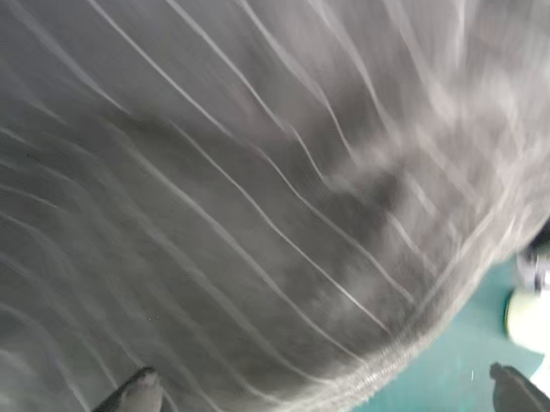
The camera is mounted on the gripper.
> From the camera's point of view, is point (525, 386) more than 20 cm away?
No
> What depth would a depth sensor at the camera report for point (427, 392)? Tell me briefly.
Approximately 31.4 cm.
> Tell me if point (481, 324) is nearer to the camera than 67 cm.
Yes
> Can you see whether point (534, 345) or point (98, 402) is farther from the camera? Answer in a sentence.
The more distant is point (534, 345).
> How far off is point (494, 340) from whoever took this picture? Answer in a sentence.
I'd estimate 38.0 cm.
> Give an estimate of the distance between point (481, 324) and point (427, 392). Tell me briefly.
roughly 11.1 cm
